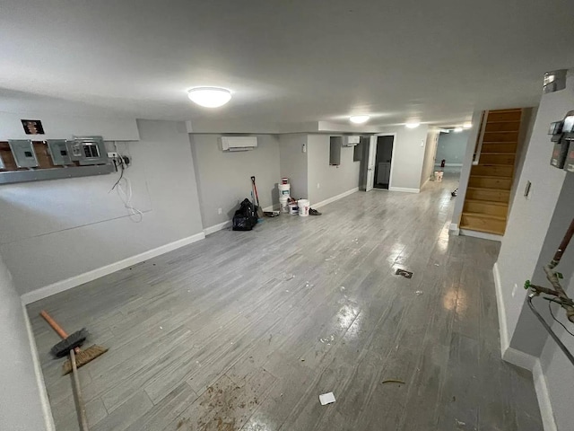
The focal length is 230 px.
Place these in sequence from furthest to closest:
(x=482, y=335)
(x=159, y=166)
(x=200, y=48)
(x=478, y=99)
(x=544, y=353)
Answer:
(x=159, y=166), (x=478, y=99), (x=482, y=335), (x=544, y=353), (x=200, y=48)

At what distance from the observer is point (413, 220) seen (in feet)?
15.5

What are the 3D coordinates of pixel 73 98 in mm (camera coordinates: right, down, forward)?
(-1739, -952, 1830)

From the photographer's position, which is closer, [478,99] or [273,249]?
[478,99]

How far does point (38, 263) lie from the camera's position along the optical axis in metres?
2.53

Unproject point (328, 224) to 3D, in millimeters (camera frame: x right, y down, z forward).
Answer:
(859, 194, 4637)

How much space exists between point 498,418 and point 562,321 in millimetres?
715

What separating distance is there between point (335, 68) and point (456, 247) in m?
3.52

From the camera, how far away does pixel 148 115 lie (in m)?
2.84

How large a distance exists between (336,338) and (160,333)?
5.24 ft

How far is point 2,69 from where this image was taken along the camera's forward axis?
46.3 inches

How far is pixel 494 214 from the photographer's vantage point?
12.9 feet

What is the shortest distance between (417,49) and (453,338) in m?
2.16

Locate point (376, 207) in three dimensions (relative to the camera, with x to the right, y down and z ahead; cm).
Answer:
(225, -19, 568)

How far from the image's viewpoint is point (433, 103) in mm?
2629

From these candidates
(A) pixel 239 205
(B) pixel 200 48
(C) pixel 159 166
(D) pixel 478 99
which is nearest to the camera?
(B) pixel 200 48

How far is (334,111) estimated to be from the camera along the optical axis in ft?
10.3

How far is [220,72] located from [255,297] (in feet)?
6.91

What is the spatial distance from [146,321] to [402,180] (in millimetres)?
7374

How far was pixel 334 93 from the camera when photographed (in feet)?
6.40

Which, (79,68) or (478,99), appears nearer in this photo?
(79,68)

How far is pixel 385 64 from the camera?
48.4 inches

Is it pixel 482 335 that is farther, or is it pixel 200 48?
pixel 482 335
